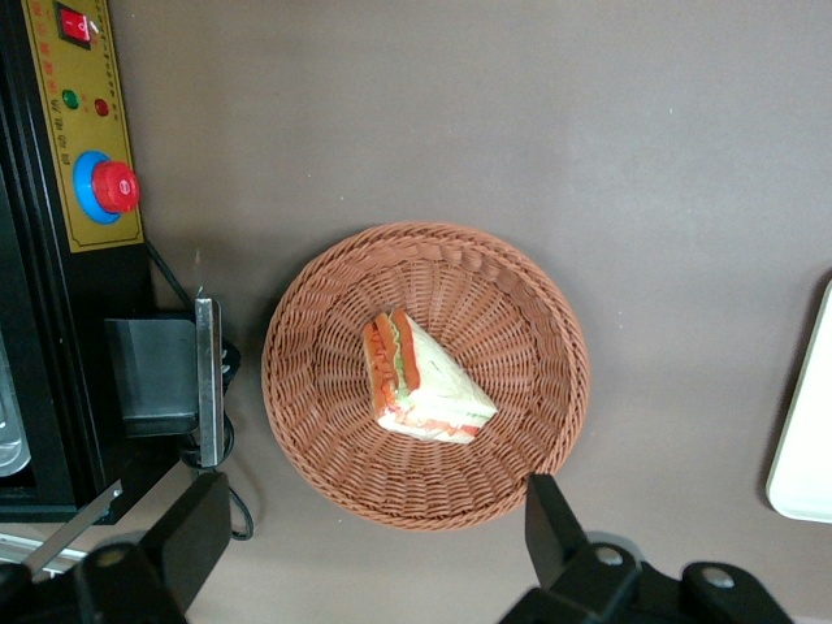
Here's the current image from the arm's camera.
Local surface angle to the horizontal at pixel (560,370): 66 degrees
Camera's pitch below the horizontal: 77 degrees
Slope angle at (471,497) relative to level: 56 degrees
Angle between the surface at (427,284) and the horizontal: 5 degrees
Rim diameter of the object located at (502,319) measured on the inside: 27 cm
